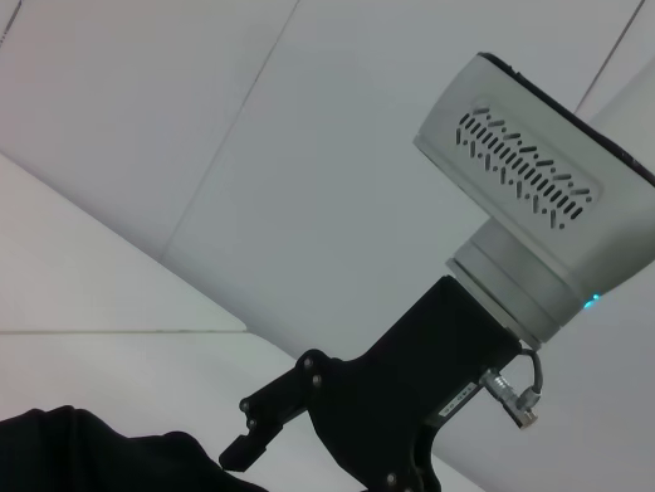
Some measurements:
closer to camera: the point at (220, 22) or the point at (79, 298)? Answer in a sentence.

Looking at the point at (220, 22) and the point at (79, 298), the camera sits closer to the point at (79, 298).

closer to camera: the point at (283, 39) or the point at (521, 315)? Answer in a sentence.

Looking at the point at (283, 39) and the point at (521, 315), the camera sits closer to the point at (521, 315).

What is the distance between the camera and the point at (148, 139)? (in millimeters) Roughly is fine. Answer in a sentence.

The distance from the camera to the point at (148, 139) is 1056 mm.

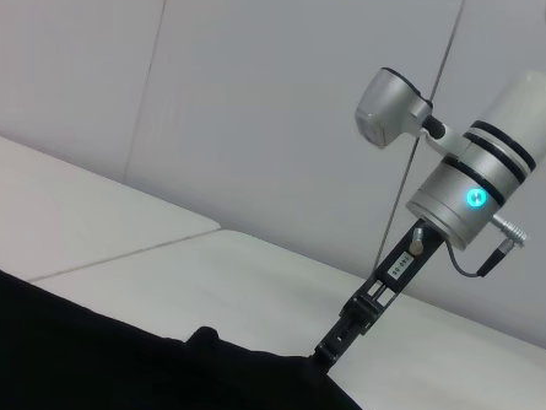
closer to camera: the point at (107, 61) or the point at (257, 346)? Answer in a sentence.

Looking at the point at (107, 61) and the point at (257, 346), the camera sits closer to the point at (257, 346).

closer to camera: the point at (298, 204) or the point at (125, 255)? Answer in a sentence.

Looking at the point at (298, 204) and the point at (125, 255), the camera sits closer to the point at (125, 255).

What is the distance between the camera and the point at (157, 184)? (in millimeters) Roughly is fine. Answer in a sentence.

The distance from the camera to the point at (157, 184) is 1046 mm.

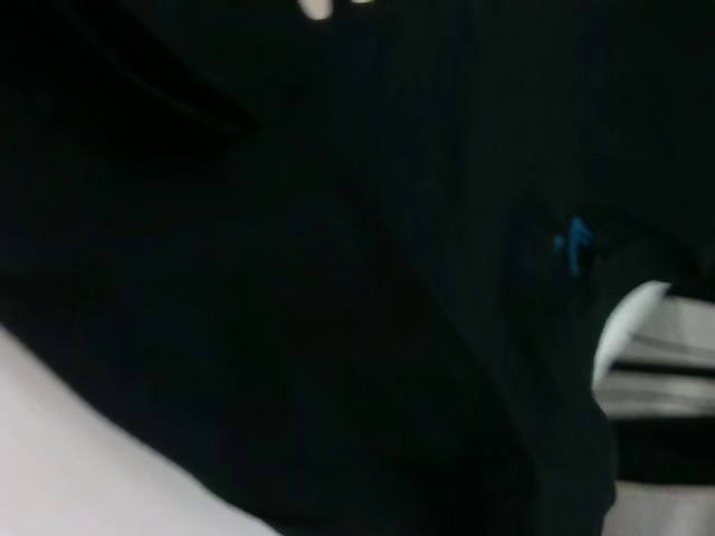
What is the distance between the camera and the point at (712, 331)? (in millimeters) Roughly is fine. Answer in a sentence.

The distance from the camera to the point at (712, 331) is 830 mm.

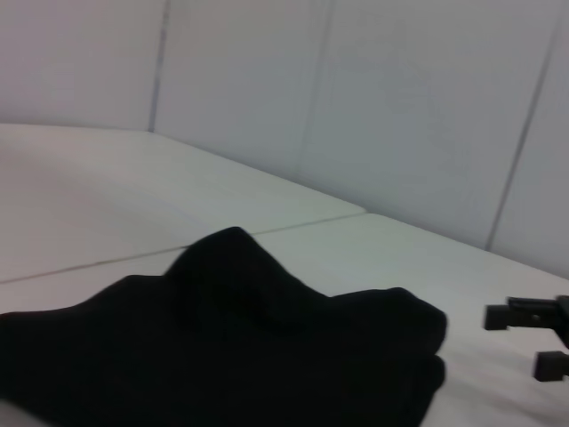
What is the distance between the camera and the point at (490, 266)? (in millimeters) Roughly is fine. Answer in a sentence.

The distance from the camera to the point at (490, 266) is 782 mm.

